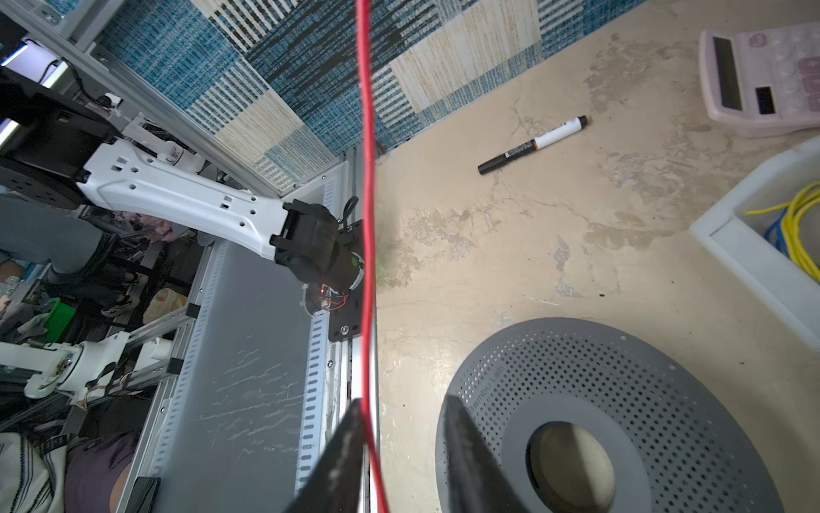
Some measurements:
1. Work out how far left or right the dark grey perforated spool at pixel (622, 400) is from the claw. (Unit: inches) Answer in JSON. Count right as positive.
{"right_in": 6}
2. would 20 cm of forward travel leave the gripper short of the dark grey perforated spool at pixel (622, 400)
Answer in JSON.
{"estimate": false}
